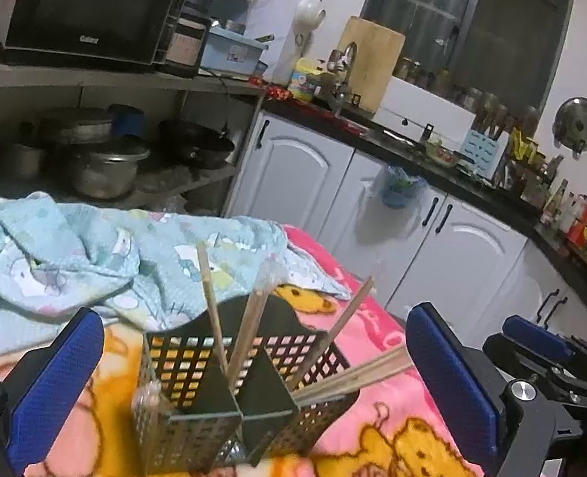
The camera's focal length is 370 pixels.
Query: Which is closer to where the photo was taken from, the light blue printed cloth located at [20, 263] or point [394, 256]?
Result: It looks like the light blue printed cloth located at [20, 263] is nearer.
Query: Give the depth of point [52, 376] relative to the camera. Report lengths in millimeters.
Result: 73 millimeters from the camera.
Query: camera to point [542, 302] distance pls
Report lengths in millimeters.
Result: That's 1041 millimeters.
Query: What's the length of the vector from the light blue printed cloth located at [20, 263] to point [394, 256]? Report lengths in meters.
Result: About 1.381 meters apart.
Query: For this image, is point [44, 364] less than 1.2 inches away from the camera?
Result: No
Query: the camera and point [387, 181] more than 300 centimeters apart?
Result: No
